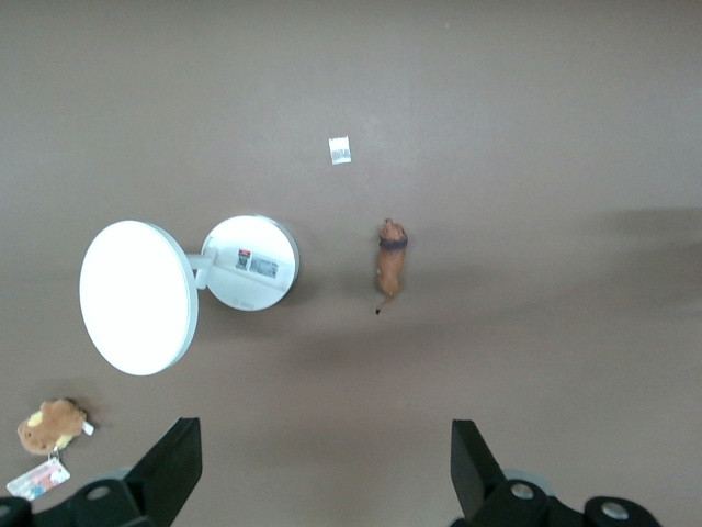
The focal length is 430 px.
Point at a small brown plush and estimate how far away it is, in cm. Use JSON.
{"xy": [47, 433], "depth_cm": 55.6}
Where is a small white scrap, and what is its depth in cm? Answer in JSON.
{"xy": [340, 150], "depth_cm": 52.9}
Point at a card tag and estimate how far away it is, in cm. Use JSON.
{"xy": [49, 474], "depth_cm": 59.9}
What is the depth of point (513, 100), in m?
0.519
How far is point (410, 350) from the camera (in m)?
0.574
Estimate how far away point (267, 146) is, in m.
0.529
